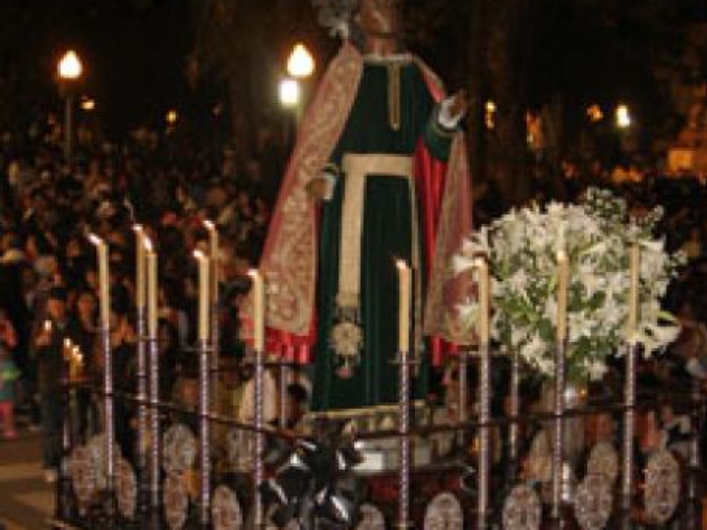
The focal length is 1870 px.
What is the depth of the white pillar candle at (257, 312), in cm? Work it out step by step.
Endpoints: (258, 269), (258, 355)
Physical size ≈ 33.4 cm
Size in pixels = 355 - 269 = 86 px
Depth = focal length · physical size / size in pixels = 1870 · 33.4 / 86 = 726.3 cm
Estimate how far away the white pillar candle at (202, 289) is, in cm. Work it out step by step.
Endpoints: (201, 248), (205, 341)
Physical size ≈ 38.0 cm
Size in pixels = √((205 - 201)² + (341 - 248)²) = 93 px
Depth = focal length · physical size / size in pixels = 1870 · 38.0 / 93 = 764.1 cm
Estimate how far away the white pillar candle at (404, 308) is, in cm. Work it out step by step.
Endpoints: (403, 260), (405, 357)
Physical size ≈ 37.2 cm
Size in pixels = √((405 - 403)² + (357 - 260)²) = 97 px
Depth = focal length · physical size / size in pixels = 1870 · 37.2 / 97 = 717.2 cm
